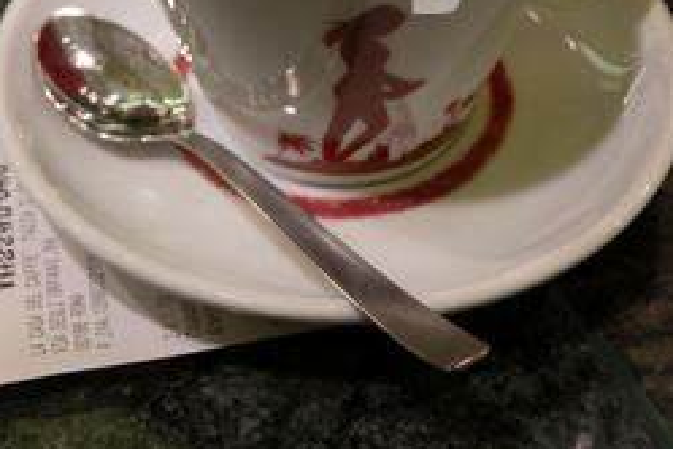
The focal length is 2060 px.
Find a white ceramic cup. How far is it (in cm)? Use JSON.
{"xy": [368, 33], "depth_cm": 41.2}
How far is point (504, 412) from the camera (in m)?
0.41
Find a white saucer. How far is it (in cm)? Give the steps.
Location: (422, 247)
Endpoints: (6, 150), (671, 155)
Apparent size = √((671 - 6)² + (155 - 150)²) = 665 px
Actual size ≈ 14.1 cm
Depth = focal length × actual size / apparent size = 2060 × 14.1 / 665 = 43.7 cm
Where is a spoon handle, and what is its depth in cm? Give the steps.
Location: (347, 266)
Endpoints: (190, 136), (466, 366)
Apparent size = √((466 - 190)² + (366 - 136)²) = 359 px
Actual size ≈ 7.0 cm
Depth = focal length × actual size / apparent size = 2060 × 7.0 / 359 = 40.2 cm
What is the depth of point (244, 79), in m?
0.43
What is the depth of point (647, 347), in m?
0.43
